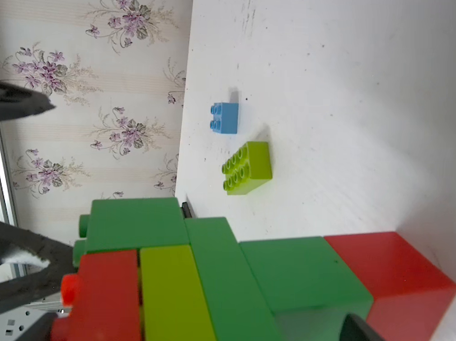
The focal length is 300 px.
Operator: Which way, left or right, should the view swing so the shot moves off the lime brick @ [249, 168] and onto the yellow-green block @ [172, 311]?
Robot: Left
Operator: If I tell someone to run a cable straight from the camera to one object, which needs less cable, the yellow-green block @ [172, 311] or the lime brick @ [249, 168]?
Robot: The yellow-green block
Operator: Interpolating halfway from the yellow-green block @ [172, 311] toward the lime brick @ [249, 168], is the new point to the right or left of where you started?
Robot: Right
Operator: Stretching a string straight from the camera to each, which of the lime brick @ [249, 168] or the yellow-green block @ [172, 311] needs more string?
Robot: The lime brick
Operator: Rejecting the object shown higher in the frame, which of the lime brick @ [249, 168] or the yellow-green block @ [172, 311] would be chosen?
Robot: The yellow-green block
